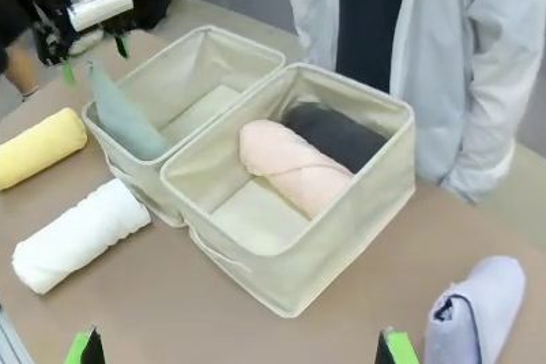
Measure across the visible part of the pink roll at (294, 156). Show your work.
Physical size: about 7.4 cm
Edge pixels: (274, 184), (306, 142)
Size in the image = sqrt((306 - 274)^2 + (184 - 142)^2) = 53 px
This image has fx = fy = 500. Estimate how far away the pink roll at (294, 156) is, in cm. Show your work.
Distance from the camera = focal length * physical size / size in the image = 500 * 7.4 / 53 = 69.8 cm
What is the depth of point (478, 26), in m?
0.521
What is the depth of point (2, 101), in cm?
291.5
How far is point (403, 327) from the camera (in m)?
0.564
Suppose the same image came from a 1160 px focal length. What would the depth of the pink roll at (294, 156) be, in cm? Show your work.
Distance from the camera = focal length * physical size / size in the image = 1160 * 7.4 / 53 = 162.0 cm
